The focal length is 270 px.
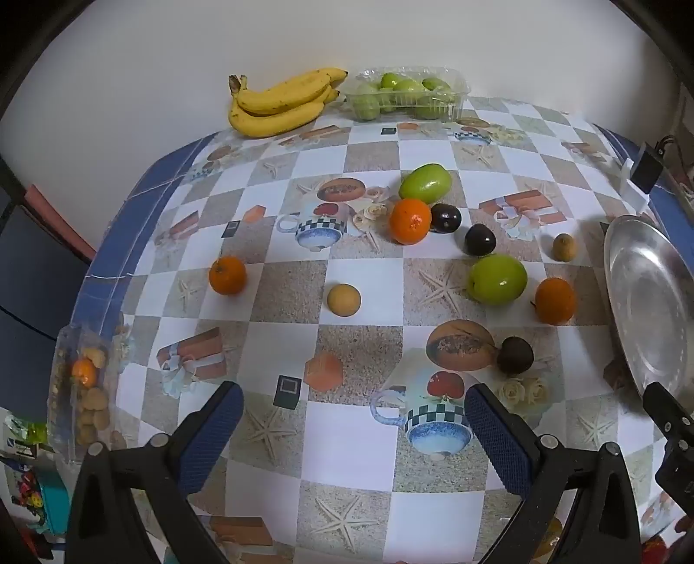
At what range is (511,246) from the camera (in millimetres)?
207

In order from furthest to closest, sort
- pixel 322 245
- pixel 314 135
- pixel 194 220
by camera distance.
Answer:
pixel 314 135
pixel 194 220
pixel 322 245

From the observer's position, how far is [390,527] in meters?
0.136

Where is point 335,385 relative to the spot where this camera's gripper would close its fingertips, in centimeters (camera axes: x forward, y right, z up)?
(5.7, -1.1, -2.4)

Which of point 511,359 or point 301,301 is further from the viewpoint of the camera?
point 301,301

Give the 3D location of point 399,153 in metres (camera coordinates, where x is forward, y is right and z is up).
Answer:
(0.282, 0.057, 0.183)

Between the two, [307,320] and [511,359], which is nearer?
[511,359]

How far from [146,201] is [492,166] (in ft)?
1.974

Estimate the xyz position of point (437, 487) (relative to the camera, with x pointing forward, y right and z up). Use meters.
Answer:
(0.144, 0.058, -0.124)

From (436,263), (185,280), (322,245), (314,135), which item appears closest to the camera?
(436,263)

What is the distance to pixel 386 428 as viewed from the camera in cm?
16.8

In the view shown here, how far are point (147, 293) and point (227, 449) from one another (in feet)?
0.760

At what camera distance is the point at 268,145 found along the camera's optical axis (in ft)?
1.153

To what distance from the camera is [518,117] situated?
292 mm

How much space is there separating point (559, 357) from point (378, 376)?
147 millimetres

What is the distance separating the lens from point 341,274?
22.7 centimetres

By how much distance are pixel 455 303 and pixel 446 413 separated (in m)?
0.084

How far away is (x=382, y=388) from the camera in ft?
0.593

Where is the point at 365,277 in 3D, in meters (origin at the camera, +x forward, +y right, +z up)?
(0.221, 0.011, 0.023)

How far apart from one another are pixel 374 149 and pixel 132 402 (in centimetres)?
42.2

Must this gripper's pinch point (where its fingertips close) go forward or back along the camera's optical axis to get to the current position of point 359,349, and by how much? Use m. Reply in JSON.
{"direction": "forward", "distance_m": 0.067}

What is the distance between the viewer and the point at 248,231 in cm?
27.3

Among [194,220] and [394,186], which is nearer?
[394,186]

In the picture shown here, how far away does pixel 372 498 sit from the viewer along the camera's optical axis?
0.148 meters

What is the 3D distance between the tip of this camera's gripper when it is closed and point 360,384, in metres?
0.059

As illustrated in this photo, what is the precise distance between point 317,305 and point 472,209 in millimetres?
175

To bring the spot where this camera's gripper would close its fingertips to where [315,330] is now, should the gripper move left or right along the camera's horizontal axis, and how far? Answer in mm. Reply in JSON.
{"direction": "left", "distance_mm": 28}
